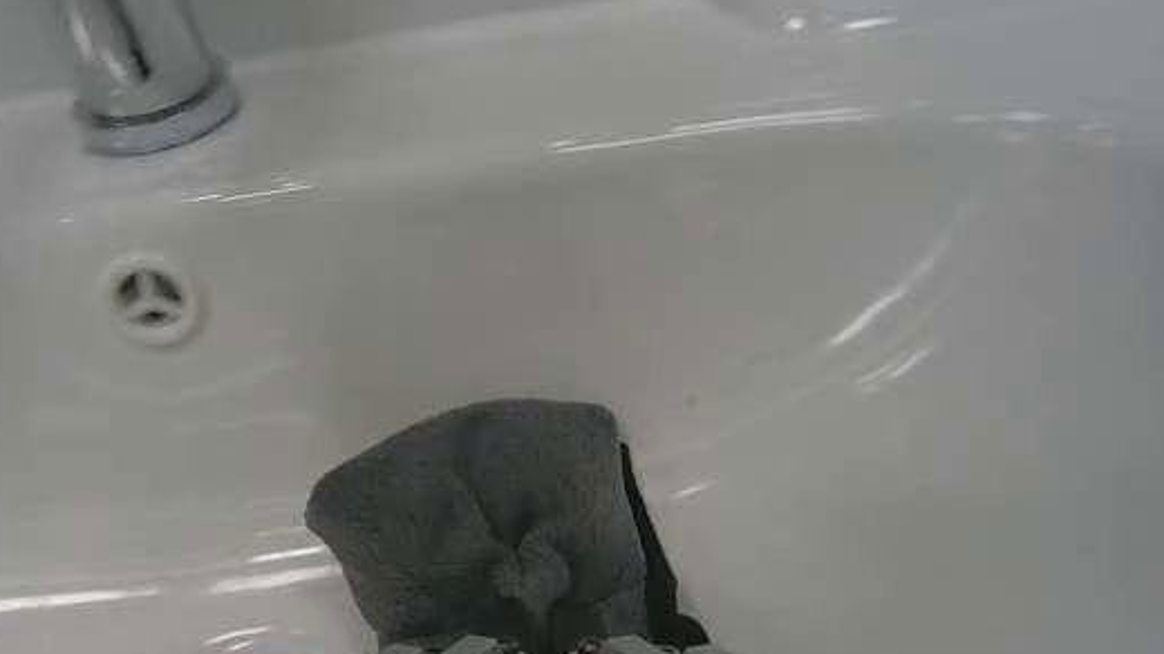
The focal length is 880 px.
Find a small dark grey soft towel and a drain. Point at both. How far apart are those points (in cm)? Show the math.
Small dark grey soft towel: at (482, 520), depth: about 22.2 cm
Drain: at (153, 301), depth: about 24.0 cm
Difference in the image plane: about 10.8 cm
Depth difference = 24.0 - 22.2 = 1.8 cm
Distance = sqrt(difference in the image plane^2 + depth difference^2) = sqrt(10.8^2 + 1.8^2) = 10.9 cm
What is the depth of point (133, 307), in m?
0.240
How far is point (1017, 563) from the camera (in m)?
0.241
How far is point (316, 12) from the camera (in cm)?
28.4
